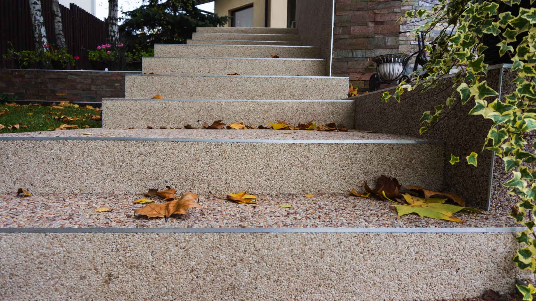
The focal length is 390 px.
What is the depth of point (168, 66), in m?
2.492
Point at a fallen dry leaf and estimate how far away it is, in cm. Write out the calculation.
Pixel: (170, 206)
Opposite edges: (134, 213), (198, 197)
Apparent size = √((198 − 134)² + (213 − 197)²) = 66 px
Actual size ≈ 18.4 cm
Depth = focal length × actual size / apparent size = 390 × 18.4 / 66 = 108.7 cm
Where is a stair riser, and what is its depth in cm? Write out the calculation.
Pixel: (220, 112)
Opposite edges: (102, 116), (353, 110)
Apparent size = √((353 − 102)² + (116 − 110)²) = 251 px
Actual size ≈ 124.4 cm
Depth = focal length × actual size / apparent size = 390 × 124.4 / 251 = 193.3 cm
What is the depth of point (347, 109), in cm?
201.3
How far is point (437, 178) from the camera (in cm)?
129.1
